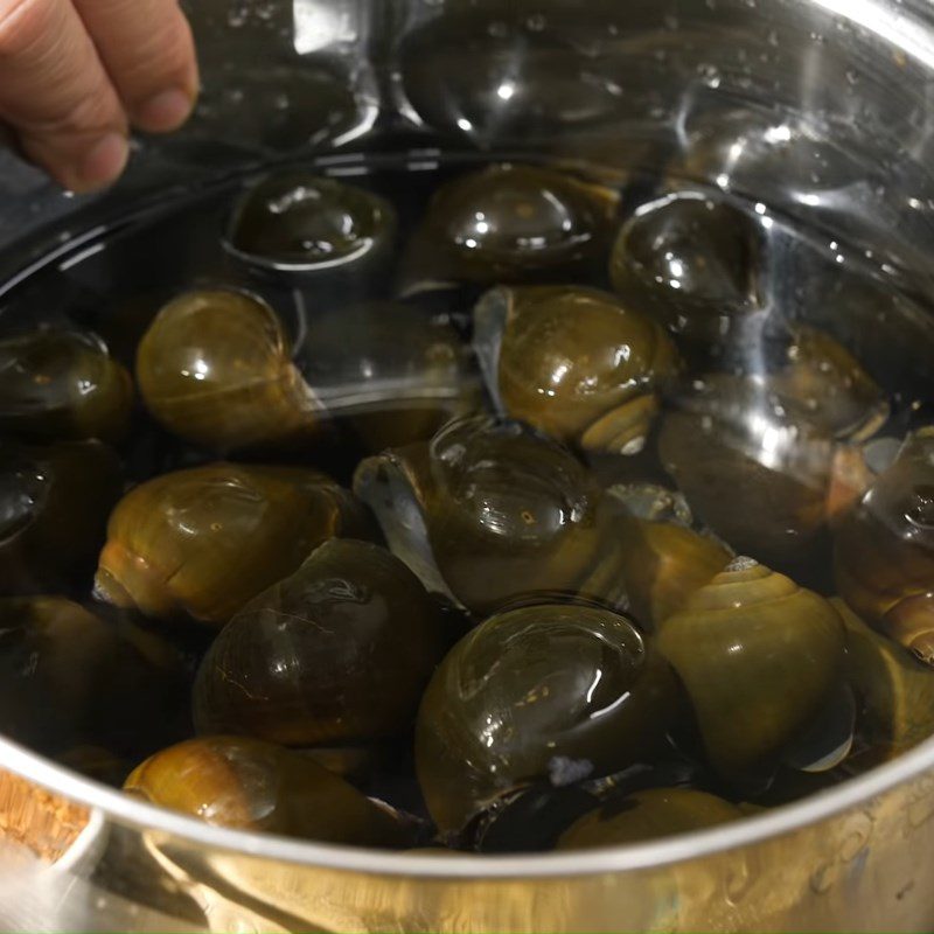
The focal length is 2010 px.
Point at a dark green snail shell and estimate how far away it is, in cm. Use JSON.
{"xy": [539, 706], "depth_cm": 32.4}
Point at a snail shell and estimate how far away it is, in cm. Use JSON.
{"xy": [264, 793], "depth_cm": 31.7}
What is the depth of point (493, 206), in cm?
47.0
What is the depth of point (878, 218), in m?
0.473
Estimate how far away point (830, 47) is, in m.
0.458
